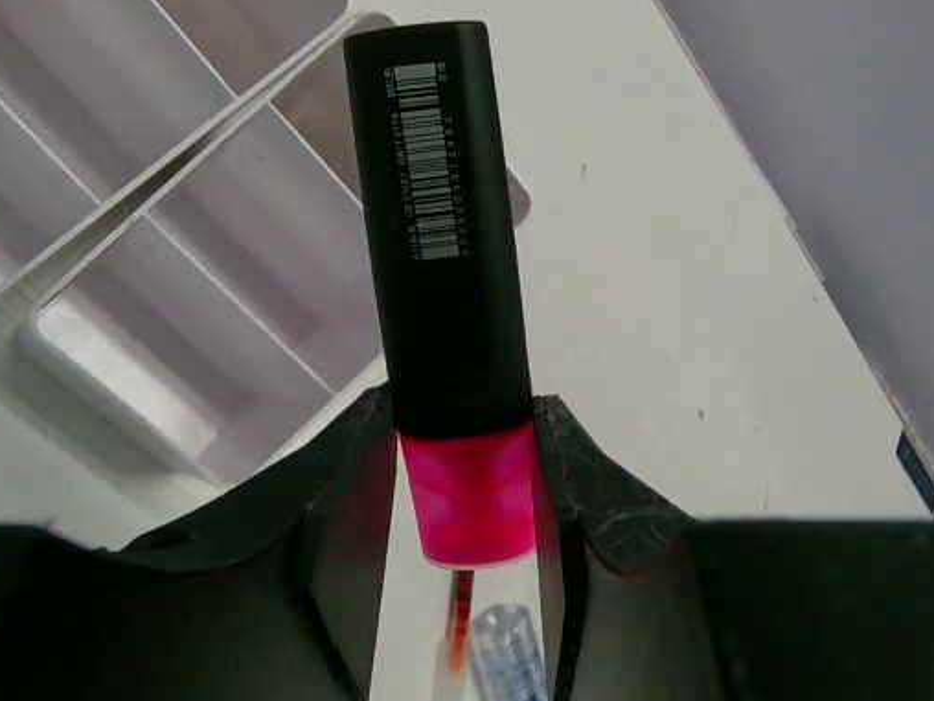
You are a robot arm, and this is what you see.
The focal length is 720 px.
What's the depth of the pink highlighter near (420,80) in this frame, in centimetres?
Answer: 11.5 cm
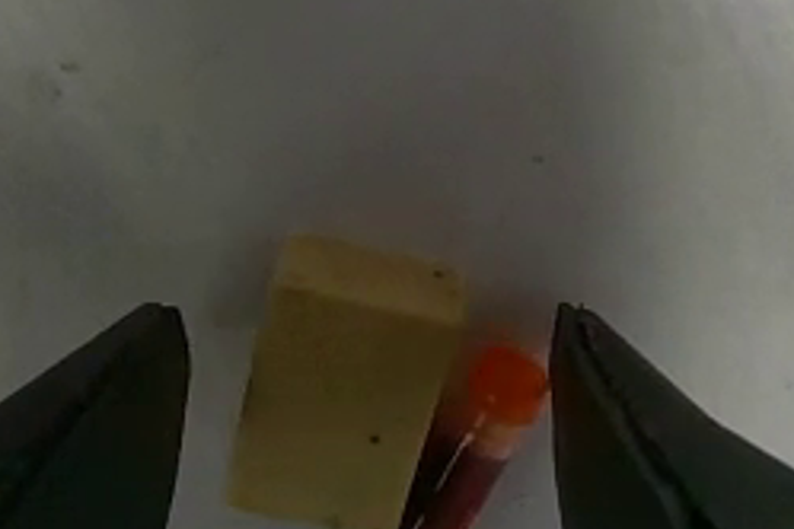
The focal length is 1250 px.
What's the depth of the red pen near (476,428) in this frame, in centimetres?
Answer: 15.4 cm
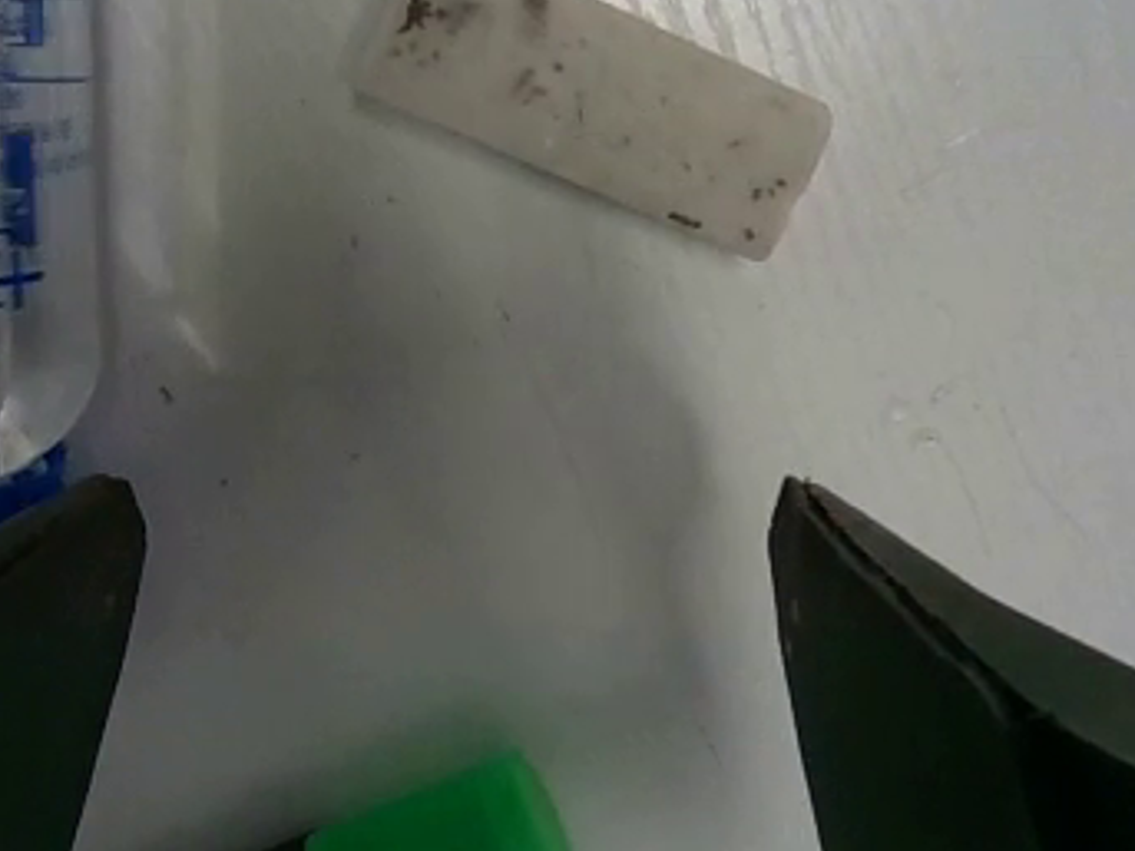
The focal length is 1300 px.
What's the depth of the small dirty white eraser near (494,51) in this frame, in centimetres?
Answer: 14.9 cm
